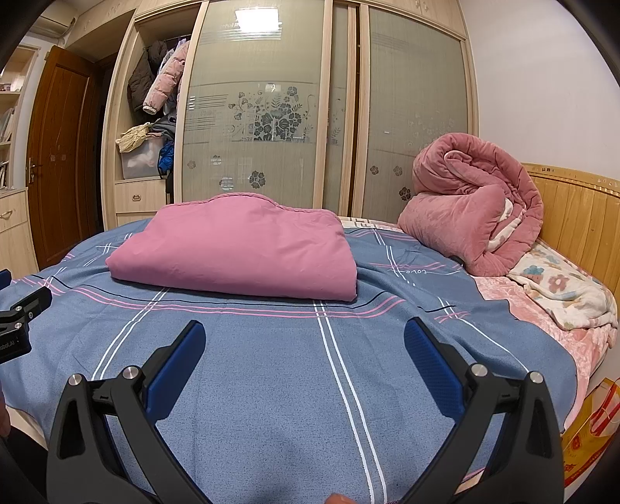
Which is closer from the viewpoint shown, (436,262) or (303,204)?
(436,262)

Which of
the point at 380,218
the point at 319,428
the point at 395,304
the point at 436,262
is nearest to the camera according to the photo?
the point at 319,428

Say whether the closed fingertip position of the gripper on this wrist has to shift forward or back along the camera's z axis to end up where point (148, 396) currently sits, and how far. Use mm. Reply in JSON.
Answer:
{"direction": "back", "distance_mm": 76}

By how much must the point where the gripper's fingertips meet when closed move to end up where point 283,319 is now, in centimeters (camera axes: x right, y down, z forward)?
(-4.0, 7.3, 25.5)

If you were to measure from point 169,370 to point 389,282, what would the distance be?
47.8cm

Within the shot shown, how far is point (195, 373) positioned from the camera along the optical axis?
24.5 centimetres

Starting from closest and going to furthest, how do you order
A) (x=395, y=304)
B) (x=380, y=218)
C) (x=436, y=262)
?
(x=395, y=304) < (x=436, y=262) < (x=380, y=218)

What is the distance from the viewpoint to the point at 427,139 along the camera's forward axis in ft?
3.883

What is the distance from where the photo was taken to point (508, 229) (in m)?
0.646

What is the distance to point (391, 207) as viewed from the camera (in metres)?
1.317

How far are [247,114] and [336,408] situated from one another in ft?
4.237

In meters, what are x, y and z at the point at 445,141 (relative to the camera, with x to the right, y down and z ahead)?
(0.542, -0.438, 0.748)

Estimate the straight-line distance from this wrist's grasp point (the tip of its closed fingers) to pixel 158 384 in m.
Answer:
0.087

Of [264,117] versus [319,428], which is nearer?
[319,428]

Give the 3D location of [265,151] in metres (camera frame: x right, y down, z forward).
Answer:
(-0.217, -0.533, 1.161)

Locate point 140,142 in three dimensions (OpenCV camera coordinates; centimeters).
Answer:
(-102.1, -67.8, 108.3)

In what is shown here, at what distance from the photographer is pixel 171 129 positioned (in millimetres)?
1108

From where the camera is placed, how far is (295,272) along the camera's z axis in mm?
434

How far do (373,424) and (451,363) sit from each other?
201 mm

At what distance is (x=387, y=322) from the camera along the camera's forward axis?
369 millimetres

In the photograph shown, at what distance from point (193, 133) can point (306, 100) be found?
636 millimetres

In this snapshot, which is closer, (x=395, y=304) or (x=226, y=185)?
(x=395, y=304)

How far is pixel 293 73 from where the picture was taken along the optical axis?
1.018 m

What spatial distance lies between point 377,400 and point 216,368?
0.201m

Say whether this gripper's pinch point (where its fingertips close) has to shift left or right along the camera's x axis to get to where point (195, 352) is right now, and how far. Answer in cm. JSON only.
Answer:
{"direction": "left", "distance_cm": 5.1}

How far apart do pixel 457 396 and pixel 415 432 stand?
211 millimetres

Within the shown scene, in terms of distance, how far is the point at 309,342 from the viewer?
0.329 meters
